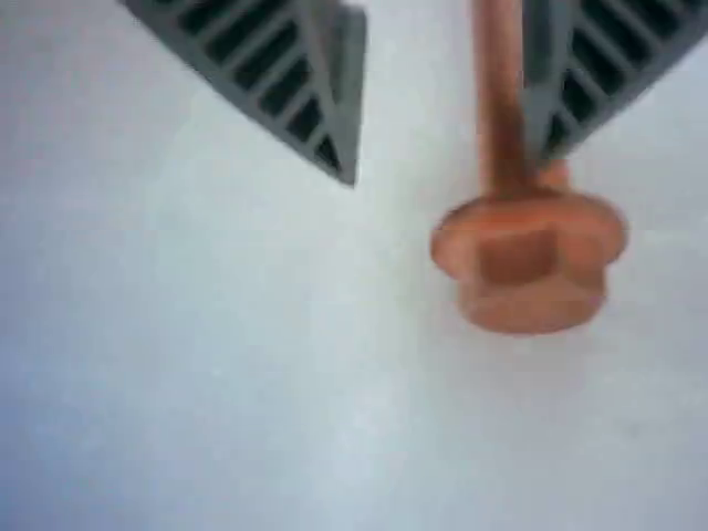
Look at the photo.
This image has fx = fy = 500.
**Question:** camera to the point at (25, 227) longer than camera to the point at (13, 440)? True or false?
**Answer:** False

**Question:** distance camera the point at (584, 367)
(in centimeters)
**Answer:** 15.7 cm

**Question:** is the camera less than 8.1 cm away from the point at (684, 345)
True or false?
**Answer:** False

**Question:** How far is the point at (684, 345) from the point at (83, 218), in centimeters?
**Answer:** 18.4 cm

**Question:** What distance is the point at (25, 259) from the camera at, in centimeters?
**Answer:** 15.0 cm

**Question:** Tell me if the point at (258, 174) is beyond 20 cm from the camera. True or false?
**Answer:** False

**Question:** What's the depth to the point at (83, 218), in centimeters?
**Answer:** 14.6 cm

